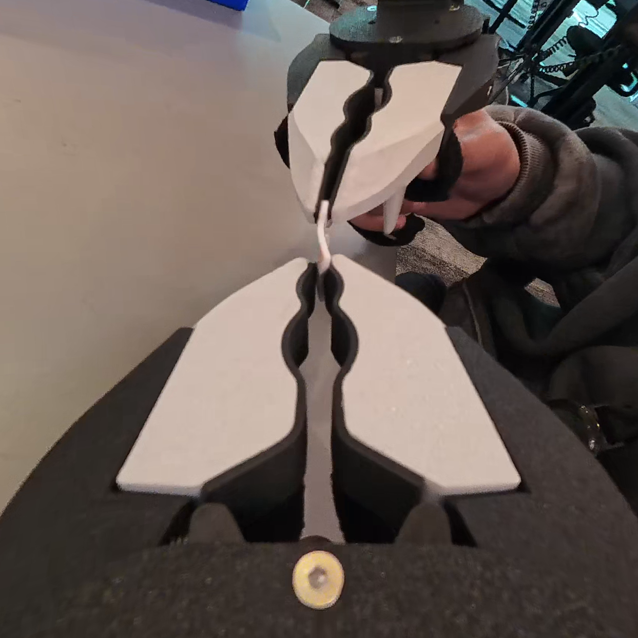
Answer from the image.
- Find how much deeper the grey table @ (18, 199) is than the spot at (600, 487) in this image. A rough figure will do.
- 147 mm
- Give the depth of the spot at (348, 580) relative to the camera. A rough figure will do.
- 51 mm
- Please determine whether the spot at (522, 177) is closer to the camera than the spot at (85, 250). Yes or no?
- no
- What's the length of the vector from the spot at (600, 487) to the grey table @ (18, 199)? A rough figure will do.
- 262 mm
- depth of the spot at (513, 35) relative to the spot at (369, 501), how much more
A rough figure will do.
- 3166 mm
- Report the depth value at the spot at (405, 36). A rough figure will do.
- 178 mm
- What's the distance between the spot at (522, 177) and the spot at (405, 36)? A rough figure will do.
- 128 mm
